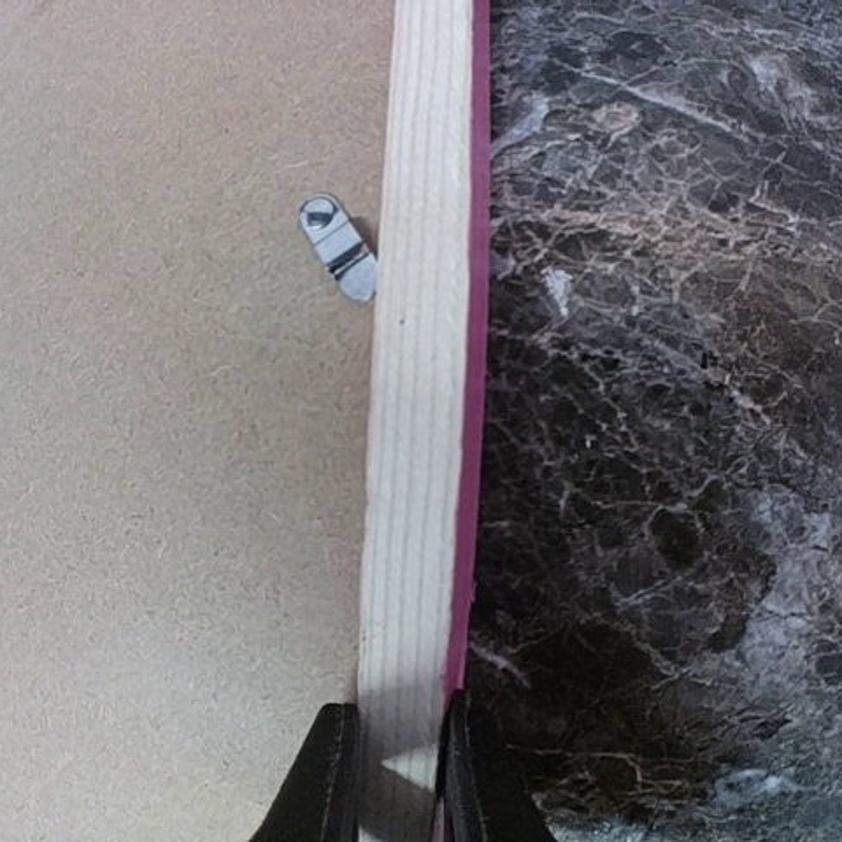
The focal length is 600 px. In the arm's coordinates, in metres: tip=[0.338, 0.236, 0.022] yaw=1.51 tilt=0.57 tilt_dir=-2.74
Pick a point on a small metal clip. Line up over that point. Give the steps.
Small metal clip: at (342, 253)
Where the gripper would land: (414, 709)
Gap right in the image ≈ -0.011 m
Gap up in the image ≈ 0.083 m
Image right, in the arm's axes = (cos(yaw), sin(yaw)) = (cos(1.51), sin(1.51)) = (0.061, 0.998)
Image up, in the arm's axes = (-sin(yaw), cos(yaw)) = (-0.998, 0.061)
Move = gap right × image right + gap up × image up = -0.011 × (0.061, 0.998) + 0.083 × (-0.998, 0.061) = (-0.084, -0.006) m
New position = tip + move = (0.338, 0.236) + (-0.084, -0.006) = (0.254, 0.230) m
Length of the move = √((-0.084)² + (-0.006)²) = 0.084 m
Lined up already (within 0.02 m)? 0.084 ≥ 0.02, so no
